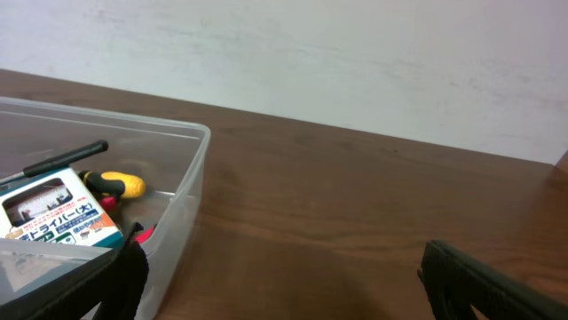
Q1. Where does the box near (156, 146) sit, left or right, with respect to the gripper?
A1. left

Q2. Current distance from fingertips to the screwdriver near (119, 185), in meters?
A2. 0.27 meters

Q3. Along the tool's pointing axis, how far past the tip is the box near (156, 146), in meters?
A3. 0.24 meters

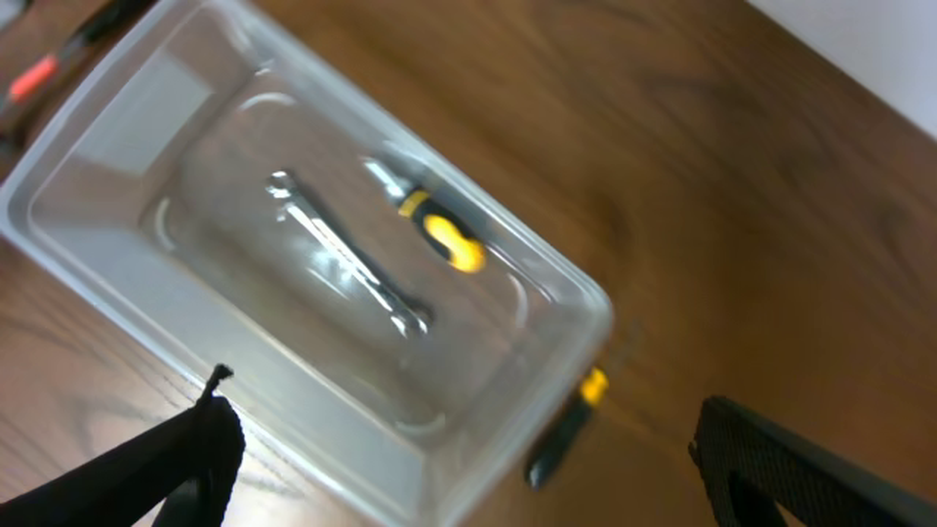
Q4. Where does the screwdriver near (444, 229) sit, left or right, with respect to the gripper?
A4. left

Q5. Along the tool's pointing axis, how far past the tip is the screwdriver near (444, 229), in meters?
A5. 0.25 meters

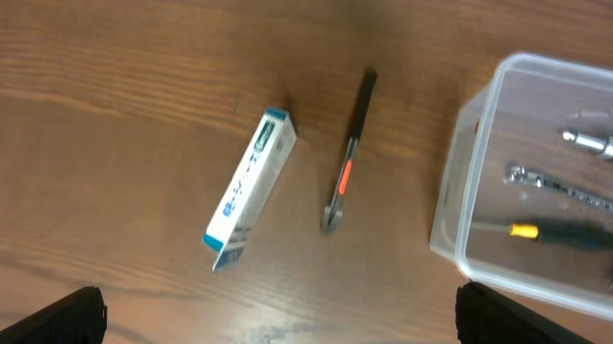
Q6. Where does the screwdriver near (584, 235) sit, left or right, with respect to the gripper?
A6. right

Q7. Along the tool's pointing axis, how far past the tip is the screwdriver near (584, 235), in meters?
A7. 0.21 meters

